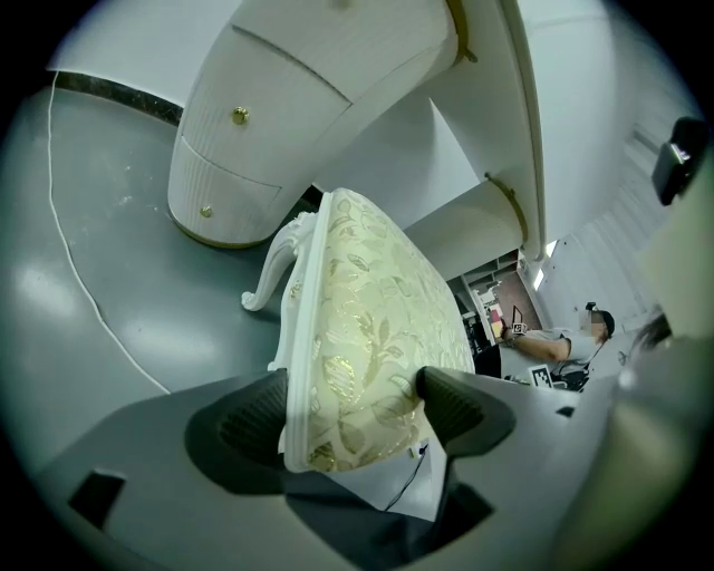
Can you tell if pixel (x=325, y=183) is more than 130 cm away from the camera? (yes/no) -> no
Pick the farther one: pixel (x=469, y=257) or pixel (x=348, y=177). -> pixel (x=348, y=177)
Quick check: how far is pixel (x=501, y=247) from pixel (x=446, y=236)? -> approximately 18.0 cm
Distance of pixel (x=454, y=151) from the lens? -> approximately 52.3 cm
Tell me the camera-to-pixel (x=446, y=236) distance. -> approximately 52.9 cm
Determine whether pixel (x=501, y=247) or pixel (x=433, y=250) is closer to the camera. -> pixel (x=501, y=247)
